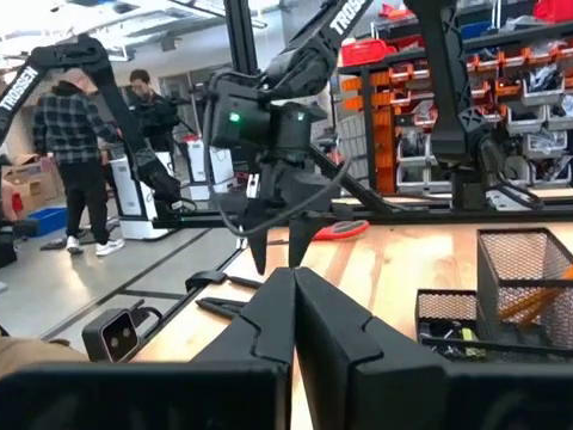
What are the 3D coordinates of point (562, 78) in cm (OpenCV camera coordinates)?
(125.3, -62.3, 185.3)

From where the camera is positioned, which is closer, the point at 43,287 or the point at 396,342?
the point at 396,342

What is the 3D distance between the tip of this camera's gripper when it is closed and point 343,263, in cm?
45.7

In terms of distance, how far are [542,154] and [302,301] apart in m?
2.217

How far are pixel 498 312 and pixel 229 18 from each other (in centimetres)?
61.5

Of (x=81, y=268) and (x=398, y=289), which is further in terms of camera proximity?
(x=81, y=268)

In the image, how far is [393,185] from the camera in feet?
7.930

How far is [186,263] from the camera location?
9.838 ft

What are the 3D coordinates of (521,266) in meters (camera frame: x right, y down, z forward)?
(0.197, 0.044, 0.341)

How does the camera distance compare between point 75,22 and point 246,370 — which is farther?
point 75,22

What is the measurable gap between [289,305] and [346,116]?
9.085ft

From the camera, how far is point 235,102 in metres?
0.425

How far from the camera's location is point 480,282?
0.348 meters

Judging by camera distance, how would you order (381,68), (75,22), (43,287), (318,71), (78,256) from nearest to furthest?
(318,71) → (381,68) → (43,287) → (78,256) → (75,22)

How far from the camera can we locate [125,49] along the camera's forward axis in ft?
15.160

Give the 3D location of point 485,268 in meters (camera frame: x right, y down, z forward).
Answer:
(0.158, 0.042, 0.320)

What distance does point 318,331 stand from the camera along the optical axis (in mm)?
74

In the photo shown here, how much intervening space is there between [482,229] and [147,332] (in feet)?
1.182

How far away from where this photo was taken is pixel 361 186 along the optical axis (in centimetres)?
70.7

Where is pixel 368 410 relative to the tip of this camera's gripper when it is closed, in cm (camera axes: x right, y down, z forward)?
(1.0, 0.7, -5.8)

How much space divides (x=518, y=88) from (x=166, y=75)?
13.128 ft

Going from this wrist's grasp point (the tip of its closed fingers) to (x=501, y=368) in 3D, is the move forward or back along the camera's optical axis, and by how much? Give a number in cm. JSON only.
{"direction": "back", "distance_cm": 7.4}

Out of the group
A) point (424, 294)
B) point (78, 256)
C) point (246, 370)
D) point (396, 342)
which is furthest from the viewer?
point (78, 256)

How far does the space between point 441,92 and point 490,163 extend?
134 mm

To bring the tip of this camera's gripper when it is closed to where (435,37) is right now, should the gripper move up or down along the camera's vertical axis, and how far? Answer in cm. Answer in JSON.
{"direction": "up", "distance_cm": 27.2}

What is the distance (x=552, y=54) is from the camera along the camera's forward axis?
1833mm

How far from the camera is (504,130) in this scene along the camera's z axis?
196.2cm
